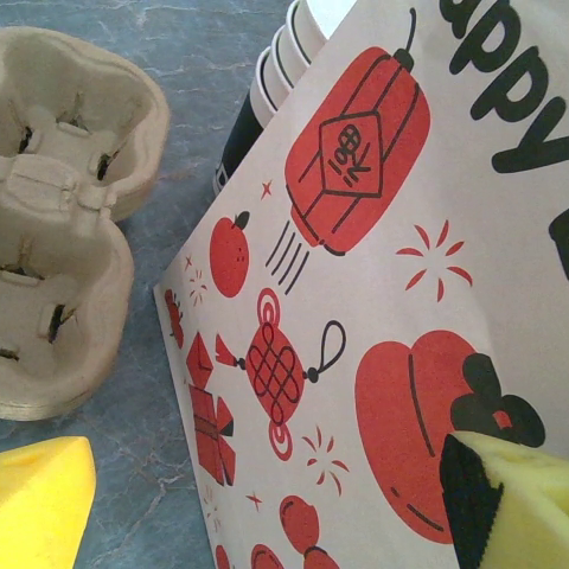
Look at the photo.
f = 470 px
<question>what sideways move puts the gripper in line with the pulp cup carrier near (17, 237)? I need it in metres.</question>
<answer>left: 0.124</answer>
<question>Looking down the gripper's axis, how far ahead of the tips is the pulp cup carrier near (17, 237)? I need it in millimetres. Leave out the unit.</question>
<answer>148</answer>
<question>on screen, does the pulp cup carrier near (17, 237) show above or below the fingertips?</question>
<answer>above</answer>
